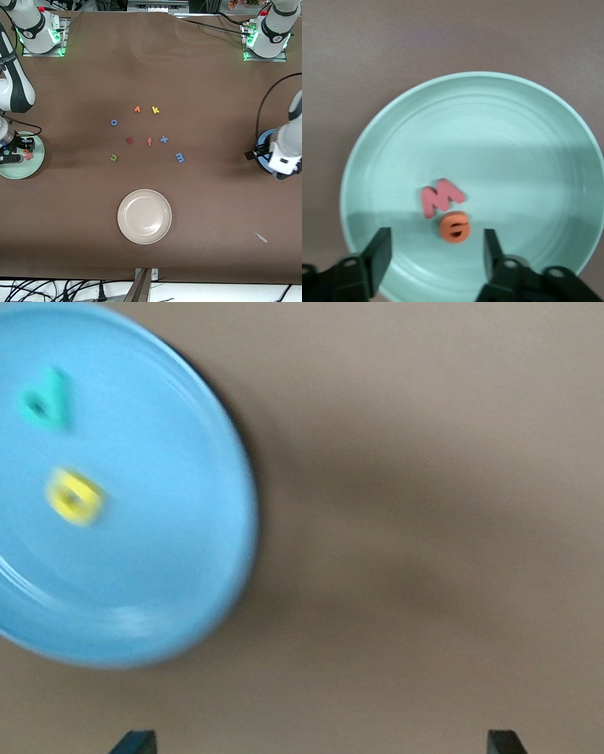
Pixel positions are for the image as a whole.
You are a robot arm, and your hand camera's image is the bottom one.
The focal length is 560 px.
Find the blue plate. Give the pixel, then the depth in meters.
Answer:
(166, 598), 0.332 meters

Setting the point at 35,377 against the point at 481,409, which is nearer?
the point at 481,409

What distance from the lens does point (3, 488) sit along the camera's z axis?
0.33 m

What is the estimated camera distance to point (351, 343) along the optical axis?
28.2 centimetres

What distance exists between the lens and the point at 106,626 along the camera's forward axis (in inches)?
13.47

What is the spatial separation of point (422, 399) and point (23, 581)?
0.26 m

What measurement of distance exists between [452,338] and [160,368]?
149mm

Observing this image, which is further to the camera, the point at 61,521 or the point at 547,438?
the point at 61,521

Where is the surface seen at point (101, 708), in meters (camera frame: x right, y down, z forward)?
(-0.130, 0.118, 0.378)

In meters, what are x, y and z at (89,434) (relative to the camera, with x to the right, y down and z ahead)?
(-0.114, -0.050, 0.315)

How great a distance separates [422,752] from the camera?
0.34 m

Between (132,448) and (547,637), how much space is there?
254 mm

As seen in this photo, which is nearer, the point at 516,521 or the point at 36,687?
the point at 516,521

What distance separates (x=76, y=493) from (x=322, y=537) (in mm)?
138

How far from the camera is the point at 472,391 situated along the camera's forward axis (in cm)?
27.7

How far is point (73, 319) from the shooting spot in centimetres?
28.6

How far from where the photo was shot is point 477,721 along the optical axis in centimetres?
33.0

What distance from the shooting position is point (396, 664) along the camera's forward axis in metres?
0.33
